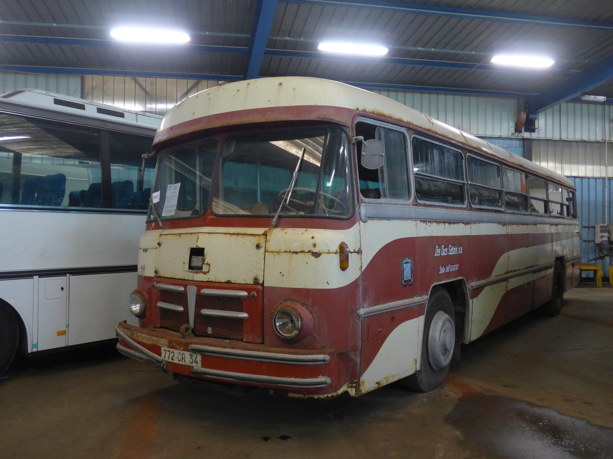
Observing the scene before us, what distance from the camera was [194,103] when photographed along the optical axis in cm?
418

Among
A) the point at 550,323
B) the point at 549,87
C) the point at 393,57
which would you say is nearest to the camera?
the point at 550,323

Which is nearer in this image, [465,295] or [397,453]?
[397,453]

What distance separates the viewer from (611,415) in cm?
418

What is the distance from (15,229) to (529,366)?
6.21 meters

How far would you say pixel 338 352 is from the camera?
3.31m

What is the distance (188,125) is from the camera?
412 centimetres

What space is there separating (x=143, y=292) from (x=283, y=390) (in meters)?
1.66

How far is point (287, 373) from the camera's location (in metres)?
3.17

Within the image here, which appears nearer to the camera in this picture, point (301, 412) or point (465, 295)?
point (301, 412)

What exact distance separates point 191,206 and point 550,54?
11.6 metres

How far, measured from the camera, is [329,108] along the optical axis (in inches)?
139

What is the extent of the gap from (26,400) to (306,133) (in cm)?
385

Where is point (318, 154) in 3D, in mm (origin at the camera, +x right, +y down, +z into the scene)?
(93, -582, 3562)

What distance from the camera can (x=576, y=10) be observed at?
9.99 meters

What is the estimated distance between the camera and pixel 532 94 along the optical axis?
49.7 feet

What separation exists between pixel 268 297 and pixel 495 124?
561 inches

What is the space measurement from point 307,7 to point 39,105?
6.17 metres

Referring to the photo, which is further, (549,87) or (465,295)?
(549,87)

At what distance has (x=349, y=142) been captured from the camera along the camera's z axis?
11.7 feet

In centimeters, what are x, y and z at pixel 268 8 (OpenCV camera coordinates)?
(-72, -422, 882)

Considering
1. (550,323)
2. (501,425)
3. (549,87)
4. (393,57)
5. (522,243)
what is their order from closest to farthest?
(501,425)
(522,243)
(550,323)
(393,57)
(549,87)

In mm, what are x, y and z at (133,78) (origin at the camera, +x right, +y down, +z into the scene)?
(-4838, -4211, 12875)
